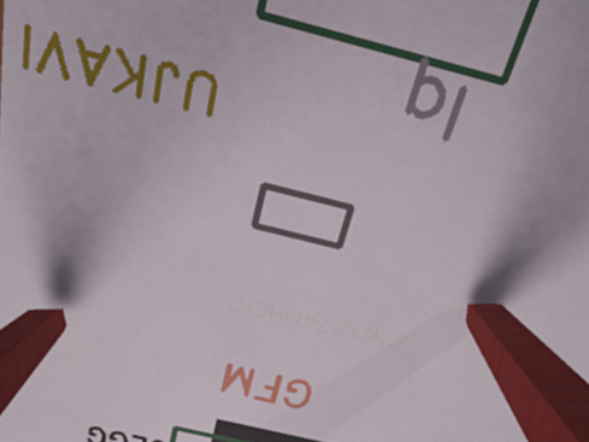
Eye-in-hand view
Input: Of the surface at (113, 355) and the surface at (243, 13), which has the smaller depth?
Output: the surface at (243, 13)
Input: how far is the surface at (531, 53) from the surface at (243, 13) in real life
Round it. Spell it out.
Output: five centimetres
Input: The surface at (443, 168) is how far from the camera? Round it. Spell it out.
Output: nine centimetres
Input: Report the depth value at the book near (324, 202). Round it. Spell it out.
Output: nine centimetres
